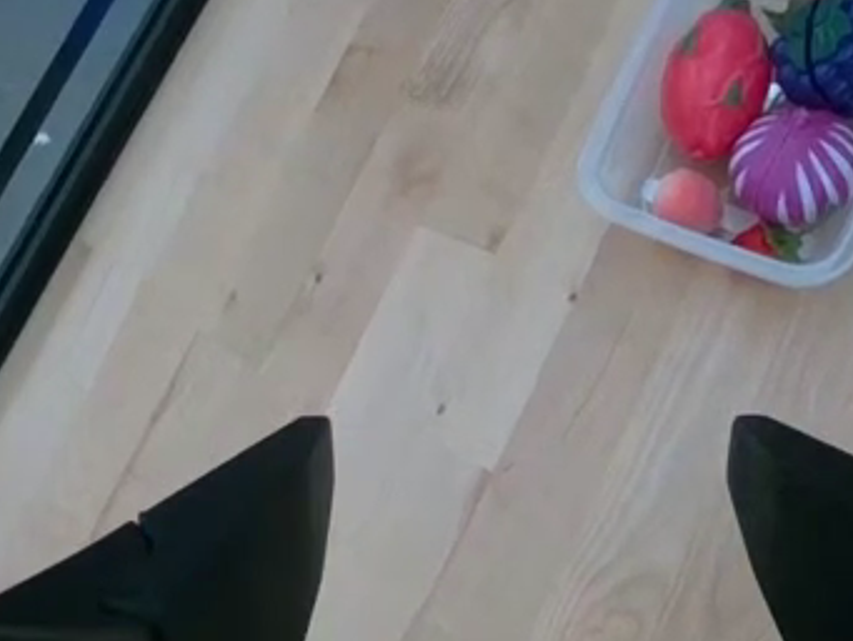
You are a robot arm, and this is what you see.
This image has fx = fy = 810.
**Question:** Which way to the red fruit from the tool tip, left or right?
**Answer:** Right

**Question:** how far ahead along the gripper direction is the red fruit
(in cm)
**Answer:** 26.9 cm

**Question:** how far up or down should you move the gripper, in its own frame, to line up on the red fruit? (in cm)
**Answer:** Up by 3.2 cm

